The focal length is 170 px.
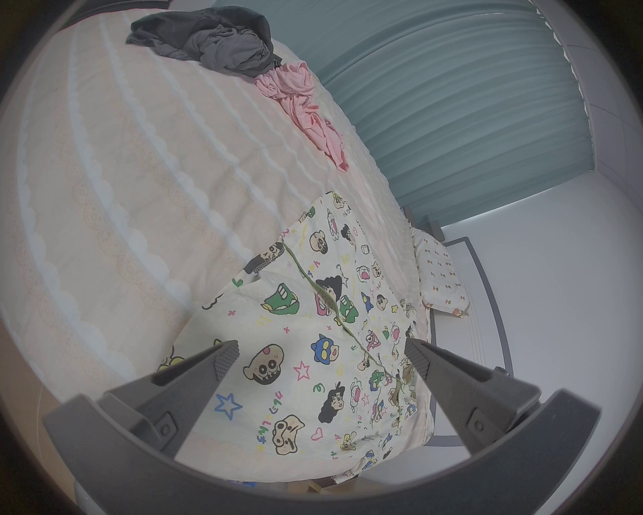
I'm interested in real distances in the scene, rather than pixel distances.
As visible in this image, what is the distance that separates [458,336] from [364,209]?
985 millimetres

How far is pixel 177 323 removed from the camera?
0.366 ft

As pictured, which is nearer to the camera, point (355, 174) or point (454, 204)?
point (355, 174)

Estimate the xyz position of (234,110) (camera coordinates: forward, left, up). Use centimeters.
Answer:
(22.2, 14.8, 25.2)

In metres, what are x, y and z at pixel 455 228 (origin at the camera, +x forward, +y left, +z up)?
(1.424, -1.327, 0.284)

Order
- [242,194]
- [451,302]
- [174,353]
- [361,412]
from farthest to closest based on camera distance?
[451,302] > [361,412] > [242,194] > [174,353]

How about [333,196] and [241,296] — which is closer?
[241,296]

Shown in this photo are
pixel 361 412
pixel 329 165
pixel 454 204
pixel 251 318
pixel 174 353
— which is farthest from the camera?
pixel 454 204

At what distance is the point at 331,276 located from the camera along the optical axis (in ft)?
0.90

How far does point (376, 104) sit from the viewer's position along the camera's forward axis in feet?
3.33

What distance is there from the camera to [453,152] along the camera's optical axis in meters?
1.07

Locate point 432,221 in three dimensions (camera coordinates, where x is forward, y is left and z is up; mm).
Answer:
(1567, -1147, 372)

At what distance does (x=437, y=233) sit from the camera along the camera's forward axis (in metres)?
1.43

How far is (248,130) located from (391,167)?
4.725 ft

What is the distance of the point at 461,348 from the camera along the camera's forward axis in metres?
0.77

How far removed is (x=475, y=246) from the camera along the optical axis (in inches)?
45.40

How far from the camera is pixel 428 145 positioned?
1.11m

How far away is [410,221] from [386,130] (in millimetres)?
820

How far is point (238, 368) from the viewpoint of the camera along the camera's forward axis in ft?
0.44

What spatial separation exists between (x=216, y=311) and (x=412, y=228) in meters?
1.43

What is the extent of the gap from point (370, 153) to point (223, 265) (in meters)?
1.54

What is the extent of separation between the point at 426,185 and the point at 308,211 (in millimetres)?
1591

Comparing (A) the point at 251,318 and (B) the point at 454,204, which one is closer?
(A) the point at 251,318
